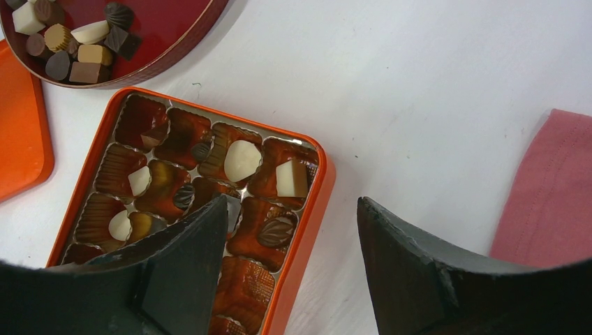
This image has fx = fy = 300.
[request] Sharing only one half of the picture, right or left, which half would mostly leave out the dark red plate at (173, 22)?
[reply] right
[request] With pixel x increasing to the right, is the image centre's x minus the orange lid's x-coordinate negative or positive?
[reply] positive
[request] Imagine arms parked at each side of the frame. Which arm, left or right, would need to stretch less to reach the orange lid?
[reply] left
